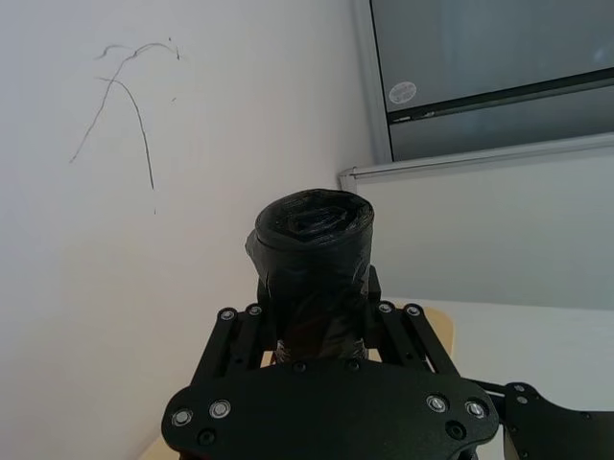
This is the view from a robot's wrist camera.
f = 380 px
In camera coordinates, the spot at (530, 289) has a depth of 70.3 centimeters.
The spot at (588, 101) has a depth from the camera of 85.7 centimeters.
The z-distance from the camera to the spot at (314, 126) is 64.0 centimeters.
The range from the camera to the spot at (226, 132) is 42.0 centimeters.
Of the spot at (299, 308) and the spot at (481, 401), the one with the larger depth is the spot at (299, 308).
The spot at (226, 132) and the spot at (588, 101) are 87.7 centimeters apart.
